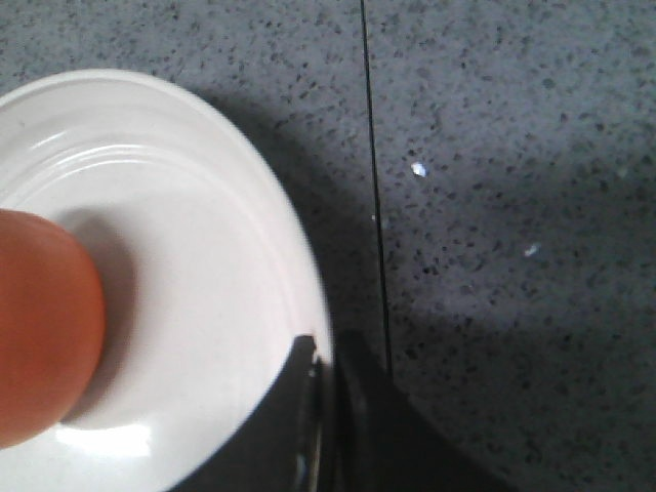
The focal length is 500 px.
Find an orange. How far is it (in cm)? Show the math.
Position in the image: (51, 291)
Edges: (52, 223), (52, 424)
Span in the image = 424 - 223 = 201 px
Actual span: about 5.8 cm
Depth = focal length * actual span / span in the image = 500 * 5.8 / 201 = 14.4 cm
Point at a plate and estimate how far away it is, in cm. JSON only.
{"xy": [188, 226], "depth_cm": 15.8}
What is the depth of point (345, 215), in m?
0.155
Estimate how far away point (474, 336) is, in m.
0.137
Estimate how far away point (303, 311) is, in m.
0.130
